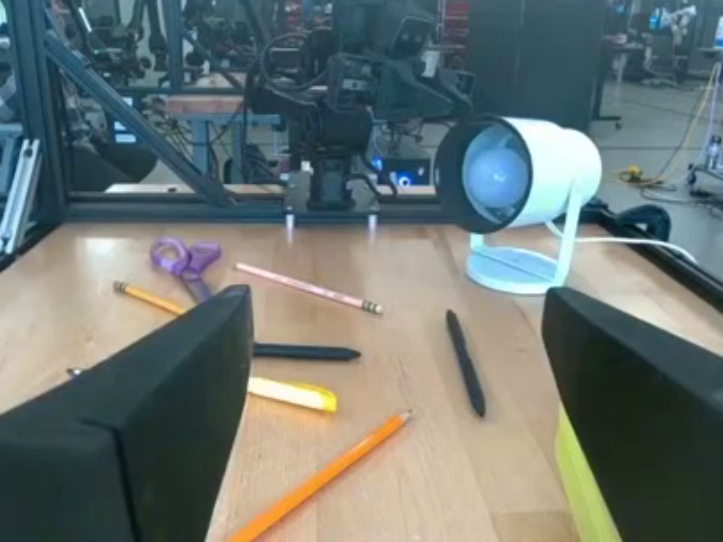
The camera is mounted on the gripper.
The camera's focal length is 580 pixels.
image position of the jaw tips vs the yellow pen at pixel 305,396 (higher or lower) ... Higher.
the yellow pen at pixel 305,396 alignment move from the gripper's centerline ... 0.042 m left and 0.193 m down.
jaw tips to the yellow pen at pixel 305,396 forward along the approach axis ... 0.228 m.
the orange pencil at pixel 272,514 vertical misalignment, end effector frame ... 0.194 m down.
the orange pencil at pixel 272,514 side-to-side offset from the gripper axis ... 0.052 m left.
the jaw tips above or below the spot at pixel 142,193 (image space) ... Below.
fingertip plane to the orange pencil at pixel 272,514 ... 0.132 m.
